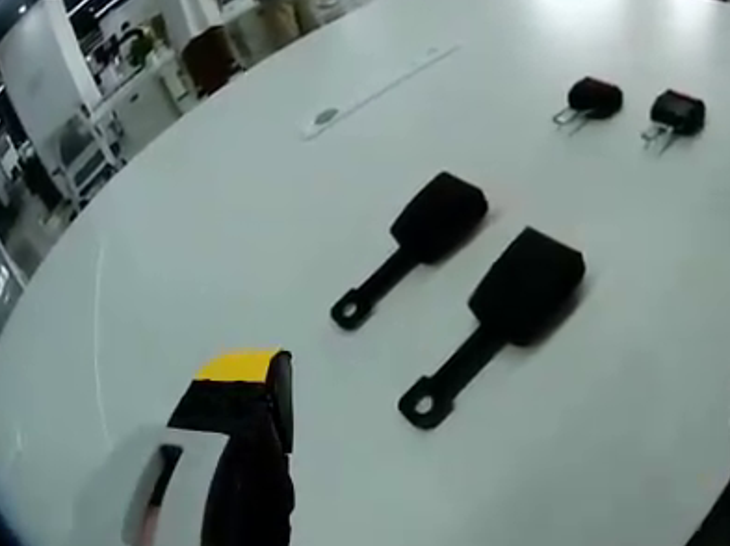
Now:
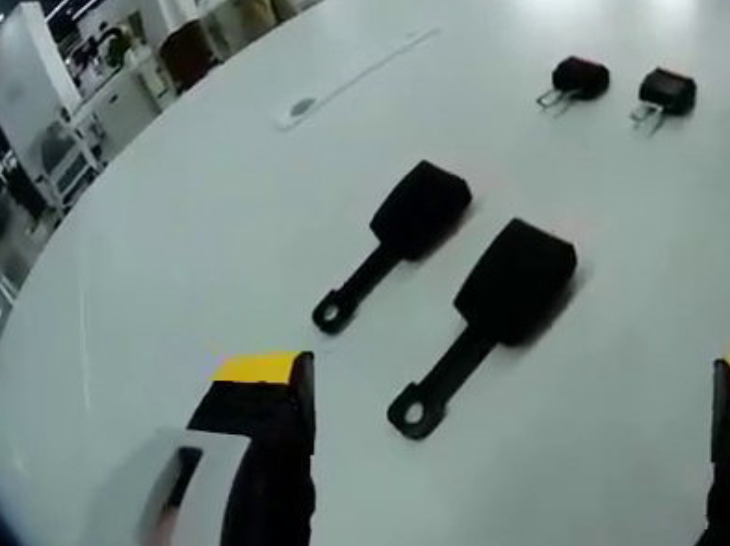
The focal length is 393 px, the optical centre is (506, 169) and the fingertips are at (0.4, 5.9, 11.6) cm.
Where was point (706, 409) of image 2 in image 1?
[723, 412]
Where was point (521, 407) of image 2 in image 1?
[527, 403]
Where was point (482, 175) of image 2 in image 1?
[499, 187]
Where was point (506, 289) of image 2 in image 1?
[518, 292]
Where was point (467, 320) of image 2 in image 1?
[479, 320]
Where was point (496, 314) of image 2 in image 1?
[507, 316]
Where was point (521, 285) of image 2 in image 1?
[531, 289]
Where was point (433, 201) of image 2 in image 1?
[451, 209]
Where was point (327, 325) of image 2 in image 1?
[345, 321]
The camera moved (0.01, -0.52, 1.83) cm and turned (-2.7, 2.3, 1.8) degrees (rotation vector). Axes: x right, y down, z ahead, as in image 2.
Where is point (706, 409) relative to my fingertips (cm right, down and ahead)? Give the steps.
Same point in image 1: (723, 412)
Lens distortion: large, but it mostly cancels out here
With the camera's turn undone = (723, 412) rotated by (2.7, -2.3, -1.8) degrees = (704, 376)
Disparity in y = 376 - 409 = -33 px
Pixels from centre = 376 - 169 = 207 px
Depth = (focal length * move down - pixels from centre * move ahead) / disparity = (393 * (-0.52) - 207 * 1.83) / (-33) = (-204.36 - 378.81) / (-33) = -583.17 / (-33) = 17.7 cm
Right of the camera ~ 11.7 cm
Down from the camera ~ 14.1 cm
From the fingertips = (right, down, depth) - fingertips = (11.7, 14.1, 17.7) - (0.4, 5.9, 11.6) = (11.3, 8.2, 6.1) cm
Is that point where the fingertips would close? no
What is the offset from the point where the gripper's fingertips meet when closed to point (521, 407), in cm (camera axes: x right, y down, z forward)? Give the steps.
Same point in image 1: (527, 403)
Lens distortion: large, but it mostly cancels out here
With the camera's turn undone = (527, 403) rotated by (2.7, -2.3, -1.8) degrees = (518, 378)
Disparity in y = 378 - 407 = -29 px
Pixels from centre = 378 - 169 = 209 px
Depth = (focal length * move down - pixels from centre * move ahead) / disparity = (393 * (-0.52) - 209 * 1.83) / (-29) = (-204.36 - 382.47) / (-29) = -586.83 / (-29) = 20.2 cm
Right of the camera ~ 0.9 cm
Down from the camera ~ 14.1 cm
From the fingertips = (right, down, depth) - fingertips = (0.9, 14.1, 20.2) - (0.4, 5.9, 11.6) = (0.5, 8.2, 8.6) cm
Is that point where the fingertips would close? no
